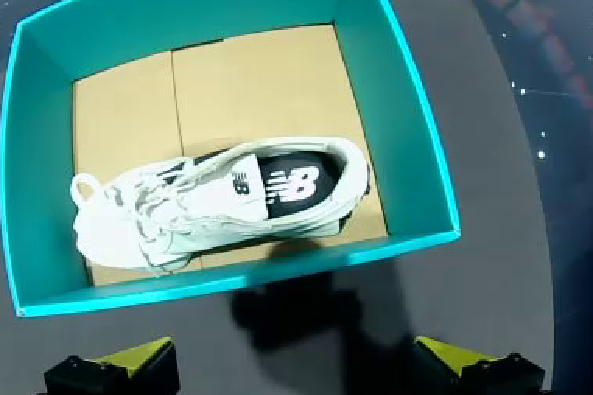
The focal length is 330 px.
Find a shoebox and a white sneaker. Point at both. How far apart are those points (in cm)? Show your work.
Shoebox: pixel (203, 55), depth ≈ 35.7 cm
White sneaker: pixel (282, 187), depth ≈ 30.6 cm
Difference across the image ≈ 20.2 cm
Depth difference = 35.7 − 30.6 = 5.1 cm
Straight-line distance = √(difference across the image² + depth difference²) = √(20.2² + 5.1²) = 20.8 cm
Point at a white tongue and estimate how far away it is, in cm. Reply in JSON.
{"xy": [234, 195], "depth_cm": 25.3}
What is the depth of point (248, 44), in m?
0.363
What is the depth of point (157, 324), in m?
0.339
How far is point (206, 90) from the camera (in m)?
0.356
